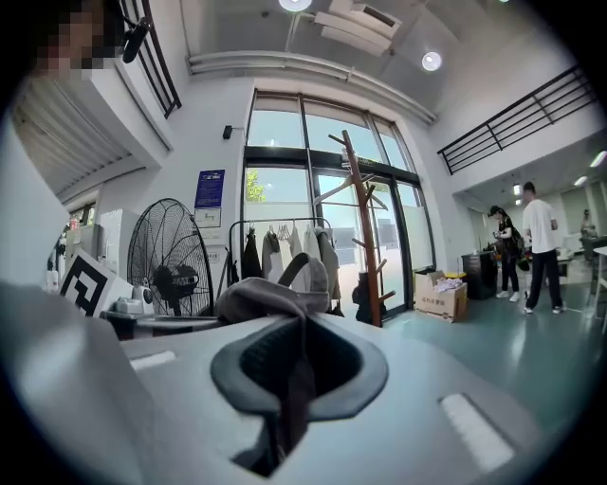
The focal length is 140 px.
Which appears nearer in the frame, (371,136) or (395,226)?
(395,226)

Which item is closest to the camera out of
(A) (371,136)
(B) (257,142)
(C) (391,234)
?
(B) (257,142)

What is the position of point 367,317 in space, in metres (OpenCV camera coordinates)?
(0.242, 0.296, 0.495)

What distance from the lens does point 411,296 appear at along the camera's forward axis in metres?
1.969

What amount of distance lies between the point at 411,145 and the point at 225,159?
379.0 centimetres

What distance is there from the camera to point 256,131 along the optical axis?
1837 millimetres

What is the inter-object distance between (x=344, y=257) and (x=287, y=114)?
2626 millimetres

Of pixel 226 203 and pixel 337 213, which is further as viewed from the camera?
pixel 337 213

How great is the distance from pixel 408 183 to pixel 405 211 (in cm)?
73.5

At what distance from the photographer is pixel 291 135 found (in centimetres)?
196.8

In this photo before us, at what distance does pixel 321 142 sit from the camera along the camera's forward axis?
2.106 metres

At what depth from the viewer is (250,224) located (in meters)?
1.334

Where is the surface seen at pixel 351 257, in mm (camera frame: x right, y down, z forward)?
(631, 210, 1902)

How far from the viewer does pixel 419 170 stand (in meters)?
2.452

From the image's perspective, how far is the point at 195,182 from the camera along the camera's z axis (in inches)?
49.78

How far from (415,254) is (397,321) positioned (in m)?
1.222

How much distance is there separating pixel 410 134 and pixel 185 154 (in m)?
4.338

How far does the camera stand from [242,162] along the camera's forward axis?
5.242 feet

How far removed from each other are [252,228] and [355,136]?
2.684m

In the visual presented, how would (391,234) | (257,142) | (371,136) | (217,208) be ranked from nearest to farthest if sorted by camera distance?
(217,208), (257,142), (391,234), (371,136)

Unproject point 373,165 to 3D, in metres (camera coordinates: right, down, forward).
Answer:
(1.169, -1.321, 2.164)

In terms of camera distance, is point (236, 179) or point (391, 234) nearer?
point (236, 179)

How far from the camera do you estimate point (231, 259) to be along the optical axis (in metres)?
1.226
